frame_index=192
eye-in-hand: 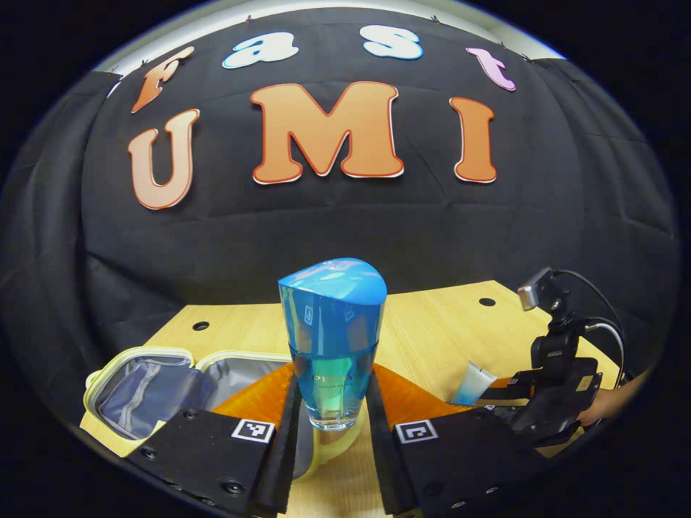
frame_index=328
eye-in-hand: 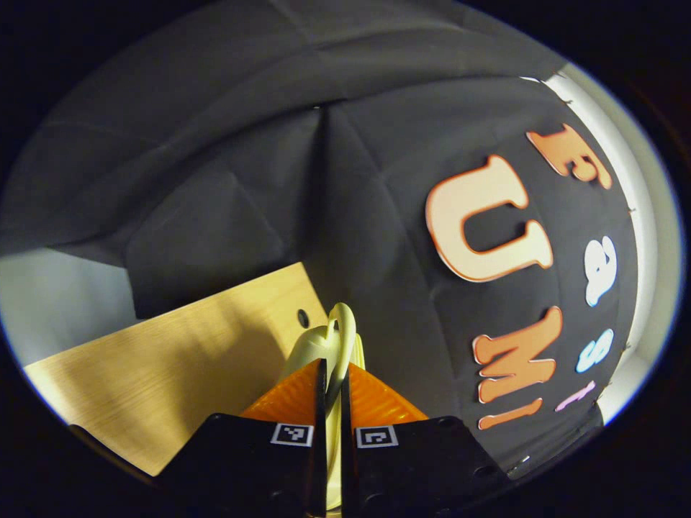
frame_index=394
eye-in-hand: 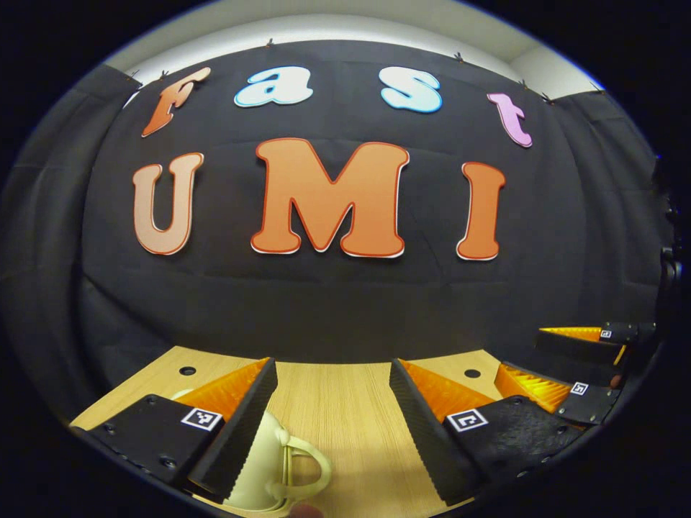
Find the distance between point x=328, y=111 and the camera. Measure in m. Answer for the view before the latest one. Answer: The depth of point x=328, y=111 is 0.564 metres.
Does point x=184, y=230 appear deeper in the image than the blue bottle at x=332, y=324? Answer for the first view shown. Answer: yes
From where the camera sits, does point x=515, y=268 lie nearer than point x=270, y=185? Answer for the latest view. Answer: no
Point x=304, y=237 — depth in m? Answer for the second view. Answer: The range from the camera to point x=304, y=237 is 0.706 metres.
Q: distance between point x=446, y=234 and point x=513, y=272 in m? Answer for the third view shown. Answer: From point x=446, y=234 to point x=513, y=272 it is 0.274 metres.
